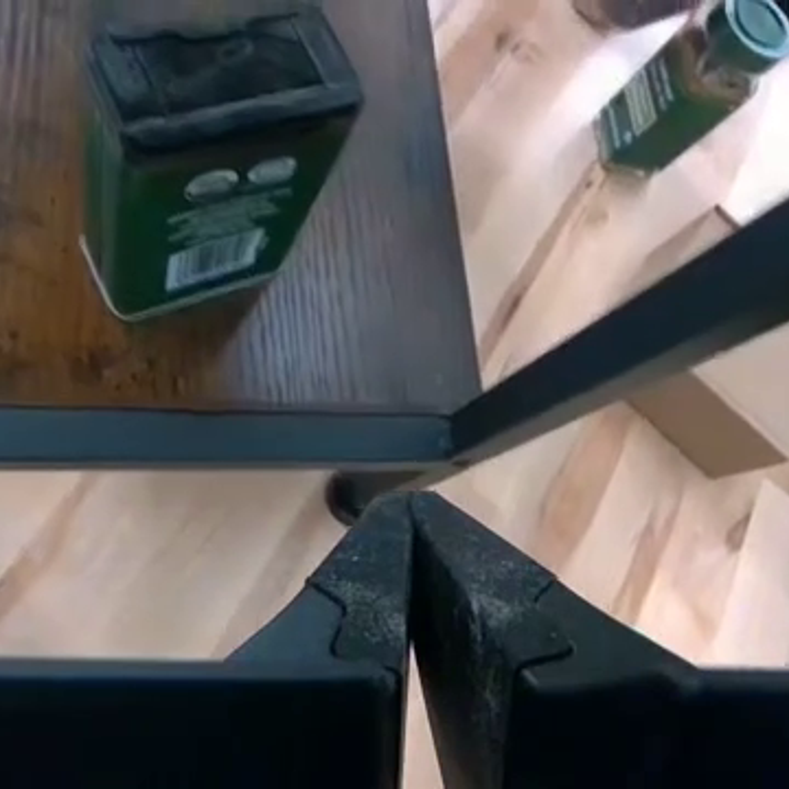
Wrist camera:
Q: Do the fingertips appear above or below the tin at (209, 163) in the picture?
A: below
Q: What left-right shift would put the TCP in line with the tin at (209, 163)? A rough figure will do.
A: 4 cm left
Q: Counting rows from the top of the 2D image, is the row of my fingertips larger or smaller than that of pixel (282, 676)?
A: smaller
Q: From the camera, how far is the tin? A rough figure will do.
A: ~16 cm
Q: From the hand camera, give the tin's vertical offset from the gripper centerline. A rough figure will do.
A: 5 cm up
